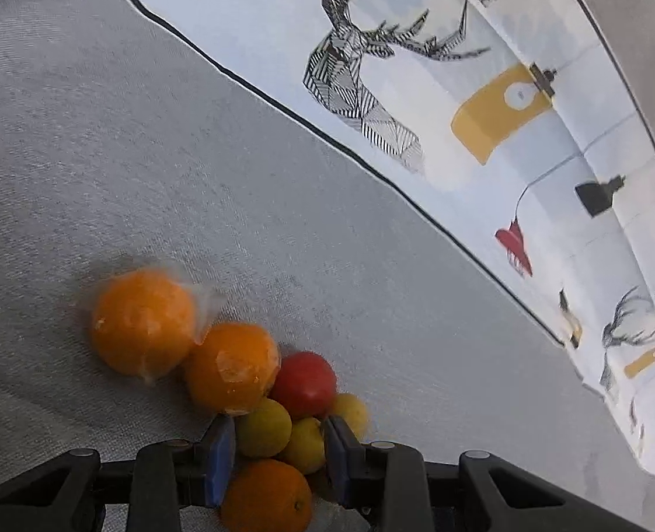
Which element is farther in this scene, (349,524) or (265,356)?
(349,524)

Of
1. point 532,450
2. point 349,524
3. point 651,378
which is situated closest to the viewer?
point 349,524

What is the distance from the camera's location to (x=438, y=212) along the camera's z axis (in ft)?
1.101

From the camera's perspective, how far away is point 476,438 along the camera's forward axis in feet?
0.959

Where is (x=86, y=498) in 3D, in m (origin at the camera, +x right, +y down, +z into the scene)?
(-0.047, 0.045, 0.067)

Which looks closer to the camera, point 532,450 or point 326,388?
point 326,388

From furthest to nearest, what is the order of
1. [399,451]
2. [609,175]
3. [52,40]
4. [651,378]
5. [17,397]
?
[651,378] → [609,175] → [52,40] → [17,397] → [399,451]

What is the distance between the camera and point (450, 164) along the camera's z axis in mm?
374

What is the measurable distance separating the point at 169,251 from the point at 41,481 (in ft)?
0.401

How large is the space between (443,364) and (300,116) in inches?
7.42

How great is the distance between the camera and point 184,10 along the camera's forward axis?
0.220 metres

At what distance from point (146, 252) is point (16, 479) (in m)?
0.116

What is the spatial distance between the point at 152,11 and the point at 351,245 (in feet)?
0.593

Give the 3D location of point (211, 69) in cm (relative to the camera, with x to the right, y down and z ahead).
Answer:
(-6.3, -11.3, 22.3)

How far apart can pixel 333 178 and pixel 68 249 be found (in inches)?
6.38

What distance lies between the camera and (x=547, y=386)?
1.305ft

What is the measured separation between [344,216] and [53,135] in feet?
0.546

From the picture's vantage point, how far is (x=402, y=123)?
0.342 m

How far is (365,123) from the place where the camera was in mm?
308

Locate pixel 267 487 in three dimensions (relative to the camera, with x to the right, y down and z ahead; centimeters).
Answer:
(-2.2, 8.4, 14.9)

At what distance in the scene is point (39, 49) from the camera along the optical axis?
15.2 centimetres

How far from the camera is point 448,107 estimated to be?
14.98 inches

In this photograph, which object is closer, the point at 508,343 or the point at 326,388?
the point at 326,388
